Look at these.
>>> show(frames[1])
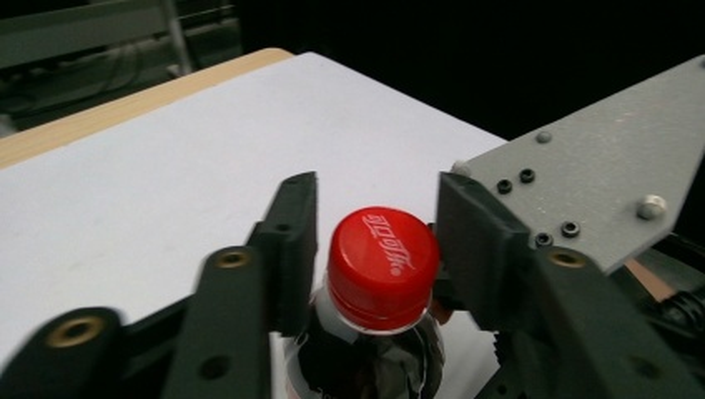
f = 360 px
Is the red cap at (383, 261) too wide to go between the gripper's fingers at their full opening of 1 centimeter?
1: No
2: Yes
2
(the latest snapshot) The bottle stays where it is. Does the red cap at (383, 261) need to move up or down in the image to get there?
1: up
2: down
2
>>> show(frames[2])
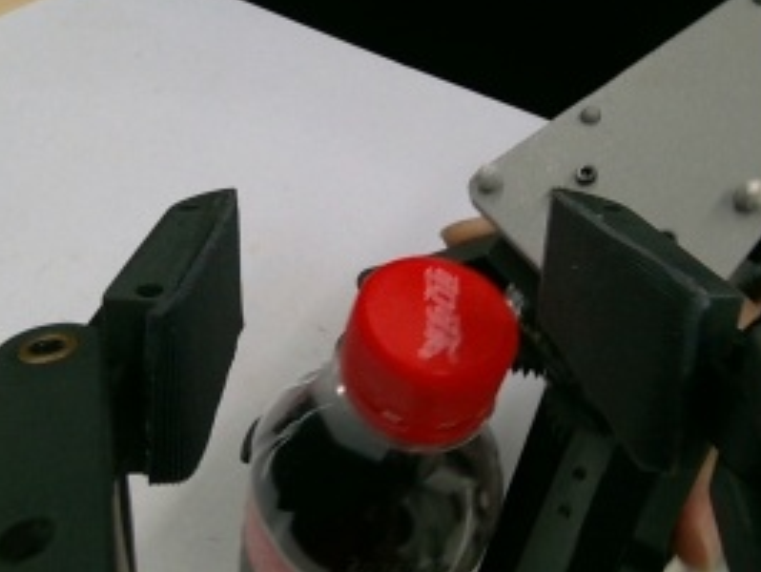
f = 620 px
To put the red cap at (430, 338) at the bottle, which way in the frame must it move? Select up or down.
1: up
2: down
2
